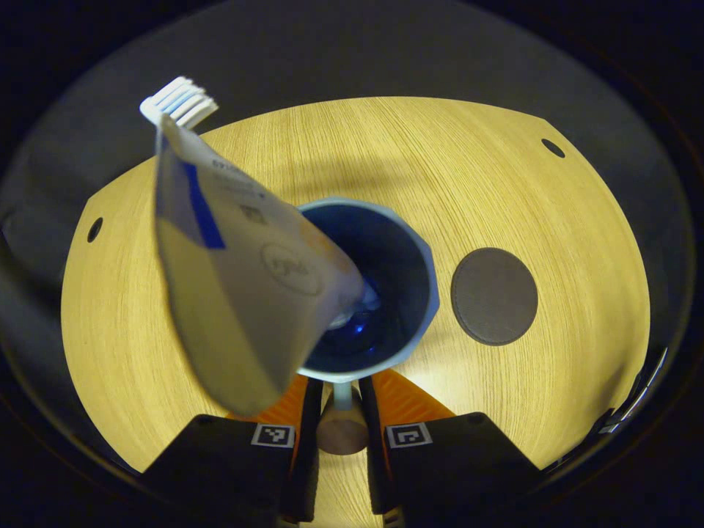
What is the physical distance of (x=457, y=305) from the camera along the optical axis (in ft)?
0.723

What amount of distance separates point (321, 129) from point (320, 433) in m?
0.386

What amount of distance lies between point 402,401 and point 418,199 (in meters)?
0.242

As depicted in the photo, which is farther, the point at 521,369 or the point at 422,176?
the point at 422,176

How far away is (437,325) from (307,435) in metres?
0.184

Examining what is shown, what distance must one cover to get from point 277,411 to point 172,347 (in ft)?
0.771

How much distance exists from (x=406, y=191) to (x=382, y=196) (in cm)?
3.1

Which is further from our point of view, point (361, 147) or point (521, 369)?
point (361, 147)

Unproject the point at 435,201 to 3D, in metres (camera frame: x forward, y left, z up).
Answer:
(0.261, -0.102, 0.085)

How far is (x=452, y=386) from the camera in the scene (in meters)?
0.192

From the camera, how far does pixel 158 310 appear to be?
0.221 m

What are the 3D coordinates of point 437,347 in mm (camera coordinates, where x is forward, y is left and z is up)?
(207, -85, -93)

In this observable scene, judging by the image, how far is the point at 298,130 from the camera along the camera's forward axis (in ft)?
0.990

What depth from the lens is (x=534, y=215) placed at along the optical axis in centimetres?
25.4

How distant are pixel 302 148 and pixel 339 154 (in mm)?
55

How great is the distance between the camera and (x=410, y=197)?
26.3cm

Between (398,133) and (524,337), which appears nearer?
(524,337)

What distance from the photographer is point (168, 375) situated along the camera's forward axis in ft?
0.631

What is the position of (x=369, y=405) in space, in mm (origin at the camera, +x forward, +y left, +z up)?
(81, -9, -66)

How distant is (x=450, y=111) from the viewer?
1.048 feet

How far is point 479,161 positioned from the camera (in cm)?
28.6
